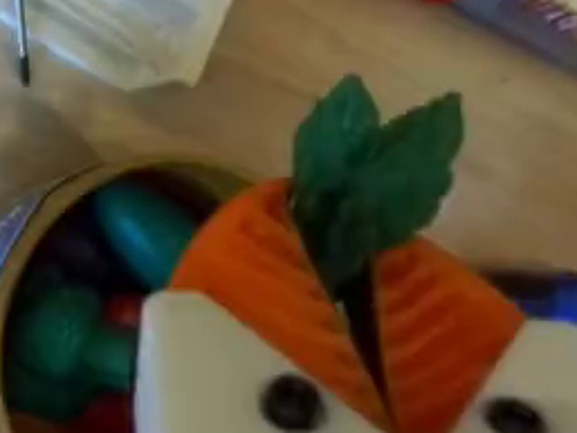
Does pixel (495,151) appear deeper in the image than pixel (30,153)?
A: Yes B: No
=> A
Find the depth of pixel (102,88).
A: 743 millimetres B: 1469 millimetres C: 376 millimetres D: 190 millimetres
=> C
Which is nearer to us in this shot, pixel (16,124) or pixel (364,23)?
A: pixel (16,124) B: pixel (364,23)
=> A
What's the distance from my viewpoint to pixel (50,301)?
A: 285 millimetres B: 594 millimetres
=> A
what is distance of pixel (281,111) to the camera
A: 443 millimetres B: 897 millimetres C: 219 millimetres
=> A
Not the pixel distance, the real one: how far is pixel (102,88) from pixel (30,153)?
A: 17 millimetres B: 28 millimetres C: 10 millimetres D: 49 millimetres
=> D
